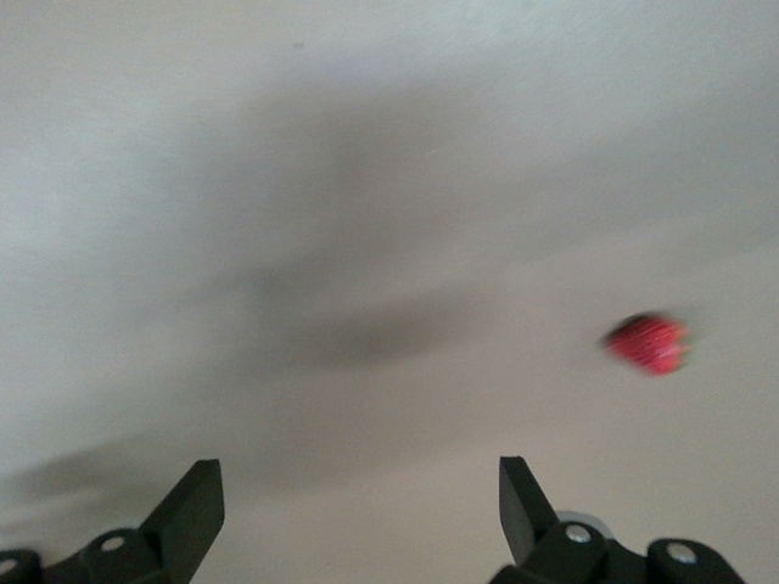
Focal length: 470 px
Q1. my fingertips and the red strawberry: how far apart? Tell me briefly.
A1. roughly 176 millimeters

